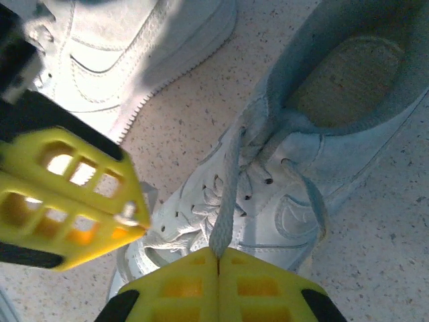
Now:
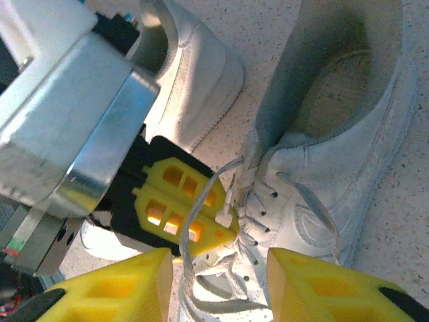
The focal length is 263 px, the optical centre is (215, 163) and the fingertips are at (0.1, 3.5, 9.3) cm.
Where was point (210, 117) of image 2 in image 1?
[185, 61]
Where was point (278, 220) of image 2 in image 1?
[260, 207]
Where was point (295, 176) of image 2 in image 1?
[301, 166]
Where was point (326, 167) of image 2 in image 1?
[335, 163]
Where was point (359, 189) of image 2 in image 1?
[348, 190]
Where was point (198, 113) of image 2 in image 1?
[174, 52]
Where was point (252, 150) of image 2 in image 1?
[259, 123]
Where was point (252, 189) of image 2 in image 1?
[246, 170]
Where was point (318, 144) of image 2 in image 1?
[335, 136]
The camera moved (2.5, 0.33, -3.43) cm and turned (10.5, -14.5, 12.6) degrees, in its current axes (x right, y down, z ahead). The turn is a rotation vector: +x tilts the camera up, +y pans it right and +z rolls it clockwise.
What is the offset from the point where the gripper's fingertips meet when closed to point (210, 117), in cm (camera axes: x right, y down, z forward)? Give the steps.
Match in image 1: (185, 61)
Lens distortion: small
Corrected for the turn = (185, 61) rotated by (-10.5, 14.5, -12.6) degrees = (236, 115)
Parallax in x = 236 - 210 = 26 px
Pixels from centre = 236 - 215 = 21 px
Depth = (focal length * move right - pixels from centre * move ahead) / parallax = (263 * 2.5 - 21 * (-3.43)) / 26 = (657.5 - (-72.03)) / 26 = 729.53 / 26 = 28.1 cm
Right of the camera = (x - centre x) * depth / focal length = (210 - 215) * 28.1 / 263 = -0.5 cm
Down from the camera = (y - centre y) * depth / focal length = (117 - 163) * 28.1 / 263 = -4.9 cm
Offset = (right, down, depth) - fingertips = (-0.5, -4.9, 28.1) - (0.1, 3.5, 9.3) = (-0.6, -8.4, 18.8) cm
If I closed now, would that point be between the fingertips? no
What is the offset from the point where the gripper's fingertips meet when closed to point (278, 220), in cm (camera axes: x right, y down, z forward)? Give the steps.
Match in image 1: (260, 207)
Lens distortion: small
Corrected for the turn = (260, 207) rotated by (-10.5, 14.5, -12.6) degrees = (353, 244)
Parallax in x = 353 - 278 = 75 px
Pixels from centre = 353 - 215 = 138 px
Depth = (focal length * move right - pixels from centre * move ahead) / parallax = (263 * 2.5 - 138 * (-3.43)) / 75 = (657.5 - (-473.34)) / 75 = 1130.84 / 75 = 15.1 cm
Right of the camera = (x - centre x) * depth / focal length = (278 - 215) * 15.1 / 263 = 3.6 cm
Down from the camera = (y - centre y) * depth / focal length = (220 - 163) * 15.1 / 263 = 3.3 cm
Offset = (right, down, depth) - fingertips = (3.6, 3.3, 15.1) - (0.1, 3.5, 9.3) = (3.5, -0.2, 5.8) cm
If I closed now, would that point be between the fingertips? no
